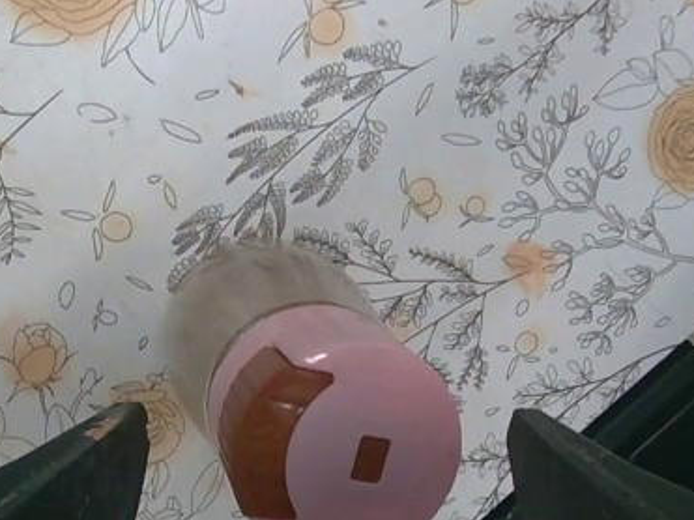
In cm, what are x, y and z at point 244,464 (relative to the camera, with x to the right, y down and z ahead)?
(-1.9, 3.8, 13.3)

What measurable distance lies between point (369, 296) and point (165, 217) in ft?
0.235

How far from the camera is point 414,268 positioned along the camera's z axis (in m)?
0.252

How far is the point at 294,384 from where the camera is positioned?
0.134 meters

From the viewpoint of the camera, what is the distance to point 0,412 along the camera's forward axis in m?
0.220

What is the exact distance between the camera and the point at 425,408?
141mm

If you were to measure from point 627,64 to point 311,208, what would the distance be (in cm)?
12.3

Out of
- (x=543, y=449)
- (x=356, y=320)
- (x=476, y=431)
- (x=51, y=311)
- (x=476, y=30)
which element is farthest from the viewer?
(x=476, y=431)

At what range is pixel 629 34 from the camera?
0.262 metres

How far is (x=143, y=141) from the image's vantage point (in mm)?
223

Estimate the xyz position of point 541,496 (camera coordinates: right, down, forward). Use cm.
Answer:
(3.4, 4.1, 12.4)

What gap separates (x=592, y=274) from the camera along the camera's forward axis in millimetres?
271

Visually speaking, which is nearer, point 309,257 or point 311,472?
point 311,472

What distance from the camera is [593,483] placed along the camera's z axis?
10.0cm

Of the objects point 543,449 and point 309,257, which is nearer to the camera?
point 543,449

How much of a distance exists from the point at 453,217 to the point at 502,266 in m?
0.026

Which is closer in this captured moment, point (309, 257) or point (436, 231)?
point (309, 257)

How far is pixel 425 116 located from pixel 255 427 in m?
0.143

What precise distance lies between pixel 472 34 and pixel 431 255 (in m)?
0.073

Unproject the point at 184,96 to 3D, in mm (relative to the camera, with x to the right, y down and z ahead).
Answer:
(-49, -48, 224)

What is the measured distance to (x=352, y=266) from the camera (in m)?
0.246

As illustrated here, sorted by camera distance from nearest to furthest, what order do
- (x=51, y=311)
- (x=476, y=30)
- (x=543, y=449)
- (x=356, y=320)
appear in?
(x=543, y=449) → (x=356, y=320) → (x=51, y=311) → (x=476, y=30)
